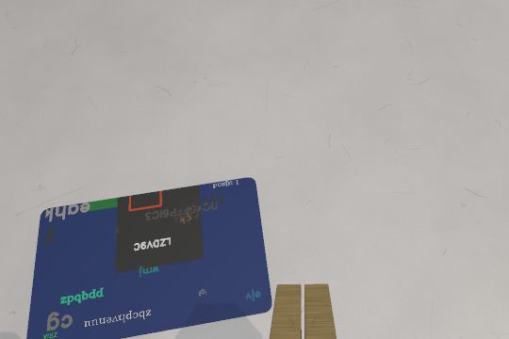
### Which way is point (x=235, y=156), left or right of the gripper jaws?
left

### What is the two-direction offset between the gripper axis and point (x=24, y=80)? No need to be exact.
left: 13 cm, then up: 3 cm

### distance gripper fingertips→the card? No need to be exact.
approximately 7 cm

### Looking at this frame, should the TCP go left to align with point (x=171, y=299)?
yep

### please estimate depth for point (x=24, y=80)
No need to be exact.
approximately 19 cm

### Distance of point (x=235, y=156) from the lens? No need to be exact.
approximately 17 cm

